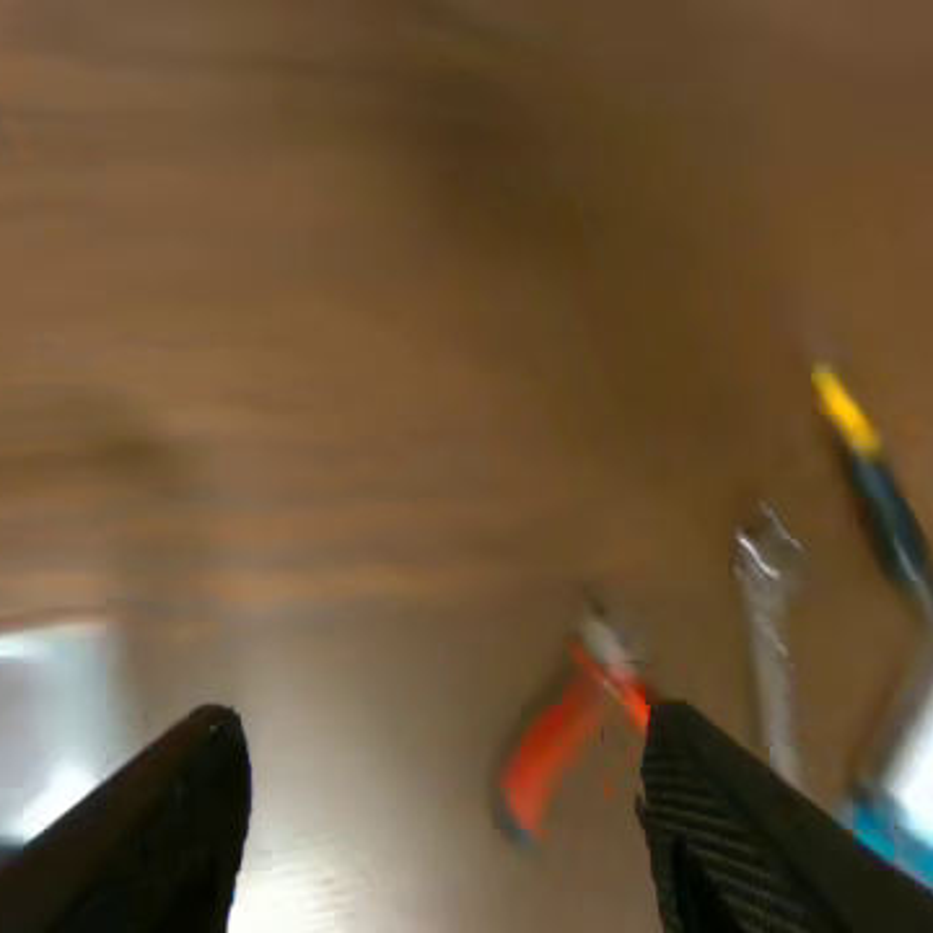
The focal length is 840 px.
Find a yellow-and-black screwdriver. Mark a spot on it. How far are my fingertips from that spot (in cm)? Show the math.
Where the fingertips would meet: at (428, 772), depth ≈ 9.5 cm
Yellow-and-black screwdriver: at (885, 509), depth ≈ 36.6 cm
Forward = object depth - fingertip depth = 36.6 - 9.5 = 27.1 cm
Right of the fingertips ≈ 19.9 cm
Down from the fingertips ≈ -1.5 cm
Straight-line distance = sqrt(forward^2 + right^2 + down^2) = sqrt(27.1^2 + 19.9^2 + (-1.5)^2) = 33.7 cm
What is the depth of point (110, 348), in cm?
33.3
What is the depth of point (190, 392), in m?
0.338
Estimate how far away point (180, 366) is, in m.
0.337
